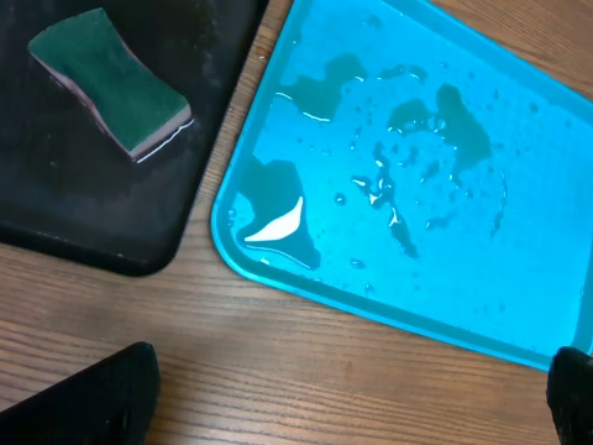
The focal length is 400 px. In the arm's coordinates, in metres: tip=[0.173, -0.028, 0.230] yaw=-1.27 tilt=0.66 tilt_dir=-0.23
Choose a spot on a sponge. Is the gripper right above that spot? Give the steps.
Sponge: pixel (78, 48)
Spot straight below the gripper: (239, 292)
Offset right in the image: about -0.114 m
Offset up in the image: about 0.164 m
Image right, in the arm's axes = (cos(yaw), sin(yaw)) = (cos(-1.27), sin(-1.27)) = (0.296, -0.955)
Image up, in the arm's axes = (-sin(yaw), cos(yaw)) = (0.955, 0.296)
Move = offset right * image right + offset up * image up = -0.114 * (0.296, -0.955) + 0.164 * (0.955, 0.296) = (0.123, 0.157) m
Goal = tip + move = (0.173, -0.028) + (0.123, 0.157) = (0.296, 0.129) m
Distance to move = sqrt(0.123^2 + 0.157^2) = 0.199 m
Lined up (within 0.02 m)? 0.199 >= 0.02, so no
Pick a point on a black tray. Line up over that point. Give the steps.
Black tray: pixel (57, 197)
Spot straight below the gripper: (239, 292)
Offset right in the image: about -0.127 m
Offset up in the image: about 0.068 m
Image right, in the arm's axes = (cos(yaw), sin(yaw)) = (cos(-1.27), sin(-1.27)) = (0.296, -0.955)
Image up, in the arm's axes = (-sin(yaw), cos(yaw)) = (0.955, 0.296)
Move = offset right * image right + offset up * image up = -0.127 * (0.296, -0.955) + 0.068 * (0.955, 0.296) = (0.027, 0.141) m
Goal = tip + move = (0.173, -0.028) + (0.027, 0.141) = (0.200, 0.113) m
Distance to move = sqrt(0.027^2 + 0.141^2) = 0.144 m
Lined up before moving (within 0.02 m)? 0.144 >= 0.02, so no
